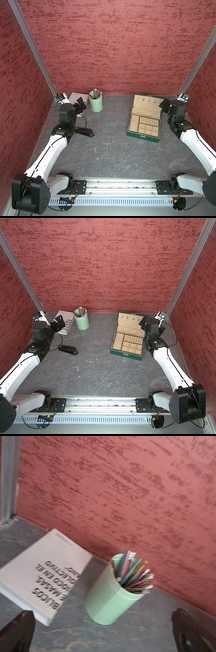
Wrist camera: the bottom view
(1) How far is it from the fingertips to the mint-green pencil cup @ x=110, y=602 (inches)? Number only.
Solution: 9.9
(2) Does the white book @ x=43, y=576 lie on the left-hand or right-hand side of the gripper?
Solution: left
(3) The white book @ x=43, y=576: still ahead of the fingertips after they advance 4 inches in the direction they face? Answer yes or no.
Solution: Yes
